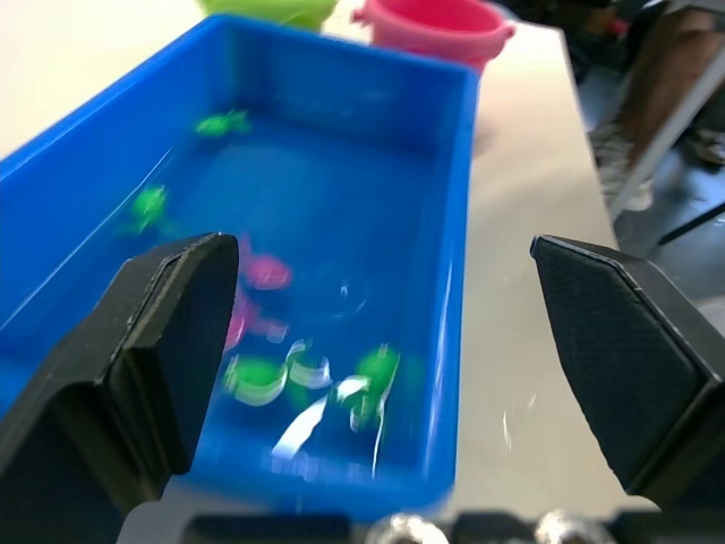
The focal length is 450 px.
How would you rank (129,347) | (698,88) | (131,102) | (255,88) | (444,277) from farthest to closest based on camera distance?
(698,88), (255,88), (131,102), (444,277), (129,347)

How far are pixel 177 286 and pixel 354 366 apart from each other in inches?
5.82

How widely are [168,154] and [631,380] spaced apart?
27.7cm

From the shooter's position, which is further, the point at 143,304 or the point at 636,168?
the point at 636,168

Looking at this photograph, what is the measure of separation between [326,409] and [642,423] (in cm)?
14.2

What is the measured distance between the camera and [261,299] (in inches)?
8.81

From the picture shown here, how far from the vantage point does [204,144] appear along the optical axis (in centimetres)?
30.6

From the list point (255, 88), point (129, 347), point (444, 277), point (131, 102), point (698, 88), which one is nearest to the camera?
point (129, 347)

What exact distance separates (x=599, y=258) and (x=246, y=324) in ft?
0.552

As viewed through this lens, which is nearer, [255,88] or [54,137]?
[54,137]

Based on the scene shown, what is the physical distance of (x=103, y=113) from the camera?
21.4 centimetres

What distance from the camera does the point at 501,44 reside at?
34.5 centimetres

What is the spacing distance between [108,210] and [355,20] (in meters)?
0.232

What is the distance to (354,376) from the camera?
0.201 metres

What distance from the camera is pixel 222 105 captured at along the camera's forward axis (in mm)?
321

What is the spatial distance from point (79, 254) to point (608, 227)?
1.159ft

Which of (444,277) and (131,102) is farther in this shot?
(131,102)

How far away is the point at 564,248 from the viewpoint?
0.087 m

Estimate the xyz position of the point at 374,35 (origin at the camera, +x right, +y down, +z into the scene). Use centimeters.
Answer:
(1.0, -17.6, 33.0)

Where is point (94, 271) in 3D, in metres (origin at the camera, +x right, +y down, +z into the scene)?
(-0.133, 0.000, 0.220)

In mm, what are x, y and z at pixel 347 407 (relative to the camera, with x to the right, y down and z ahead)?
(-6, 59, 192)

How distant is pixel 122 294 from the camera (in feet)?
0.212

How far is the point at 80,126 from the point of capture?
0.202m
